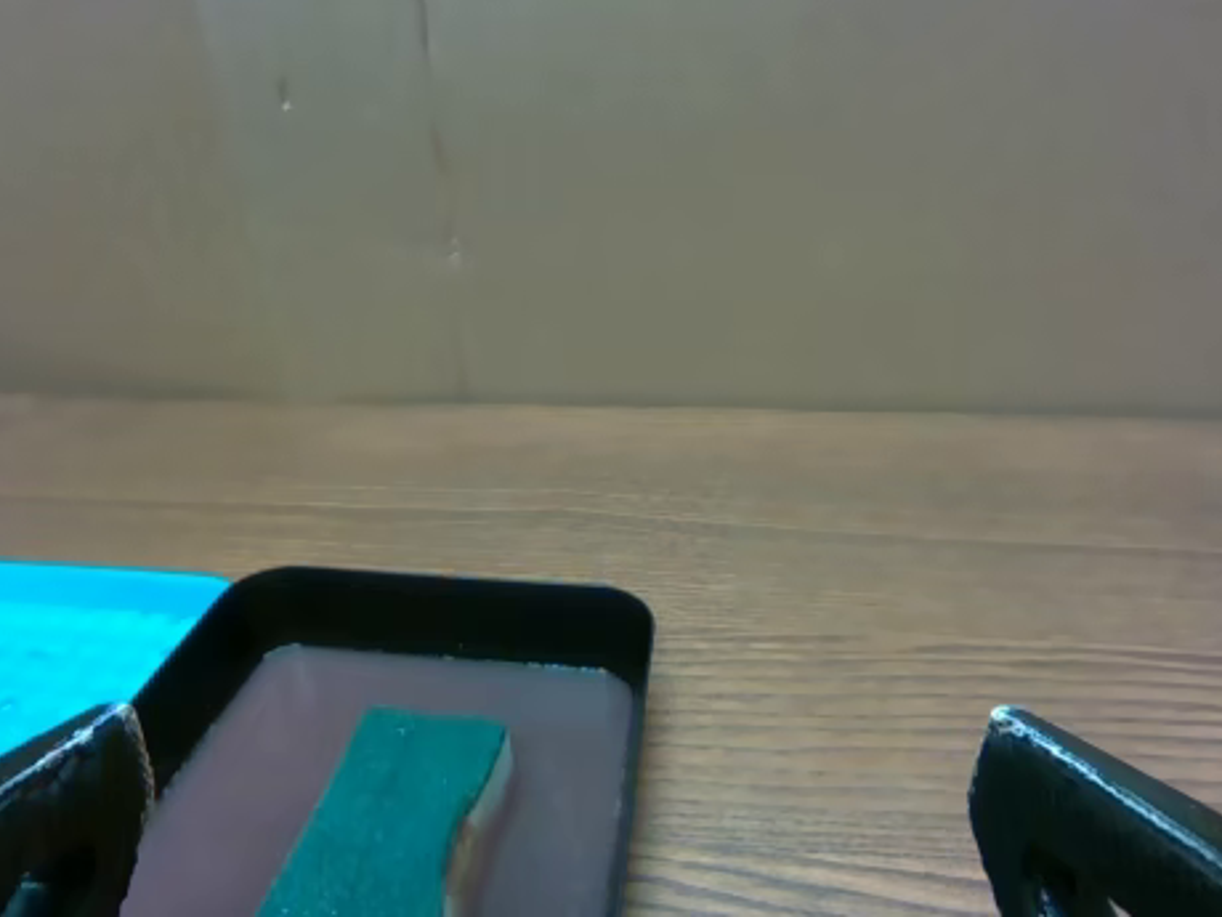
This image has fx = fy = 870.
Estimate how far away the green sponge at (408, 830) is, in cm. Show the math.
Actual span ≈ 5.2 cm
Edge pixels: (323, 799), (475, 855)
Span in the image = √((475 − 323)² + (855 − 799)²) = 162 px
Depth = focal length × actual span / span in the image = 870 × 5.2 / 162 = 27.9 cm
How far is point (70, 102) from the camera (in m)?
0.598
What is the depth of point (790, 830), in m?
0.298
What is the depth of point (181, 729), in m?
0.336
